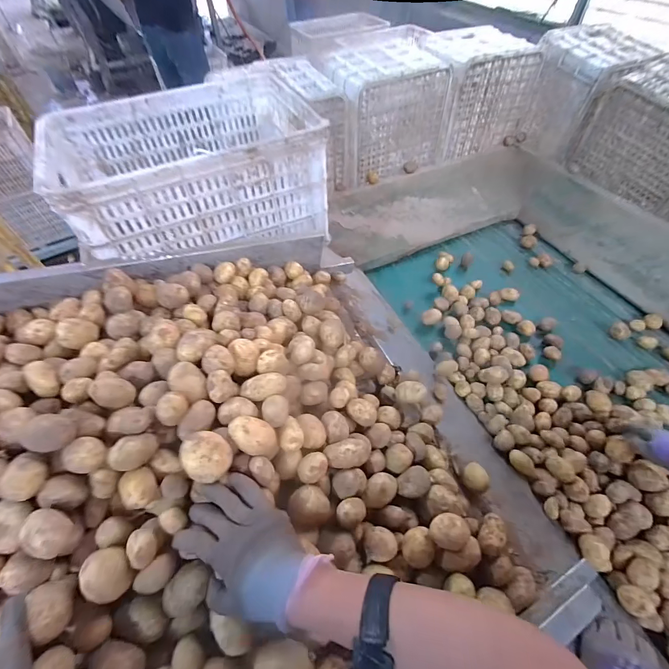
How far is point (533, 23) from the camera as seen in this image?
182.9cm

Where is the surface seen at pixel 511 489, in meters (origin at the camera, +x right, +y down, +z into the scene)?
(0.342, 0.301, 0.662)

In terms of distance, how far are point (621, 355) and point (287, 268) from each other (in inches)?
35.67

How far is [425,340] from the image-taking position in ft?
3.153

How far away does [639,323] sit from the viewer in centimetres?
93.1

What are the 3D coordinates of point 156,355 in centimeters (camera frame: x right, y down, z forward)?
(-26.1, 3.0, 50.1)

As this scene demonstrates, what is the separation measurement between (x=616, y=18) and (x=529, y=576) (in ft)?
7.739

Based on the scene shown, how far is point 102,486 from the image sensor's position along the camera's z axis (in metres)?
0.398

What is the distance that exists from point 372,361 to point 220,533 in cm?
37.2

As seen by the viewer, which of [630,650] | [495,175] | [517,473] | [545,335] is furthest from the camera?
[495,175]

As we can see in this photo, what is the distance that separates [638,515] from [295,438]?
69.4cm

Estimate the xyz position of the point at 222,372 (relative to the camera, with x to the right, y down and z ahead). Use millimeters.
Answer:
(-152, 52, 465)

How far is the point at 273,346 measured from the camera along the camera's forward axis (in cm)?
57.6

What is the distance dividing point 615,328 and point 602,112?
650 millimetres

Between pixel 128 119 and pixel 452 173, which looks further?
pixel 452 173

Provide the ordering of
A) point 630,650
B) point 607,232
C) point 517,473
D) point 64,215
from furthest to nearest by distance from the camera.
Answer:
point 607,232 > point 517,473 > point 64,215 > point 630,650

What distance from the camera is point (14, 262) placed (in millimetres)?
867

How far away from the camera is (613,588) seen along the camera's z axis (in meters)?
0.610

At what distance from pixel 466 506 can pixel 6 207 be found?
2.282 meters

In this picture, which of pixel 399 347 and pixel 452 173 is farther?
pixel 452 173

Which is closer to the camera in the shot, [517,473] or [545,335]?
[517,473]

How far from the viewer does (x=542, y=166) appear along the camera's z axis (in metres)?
1.171

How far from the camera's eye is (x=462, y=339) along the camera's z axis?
925mm
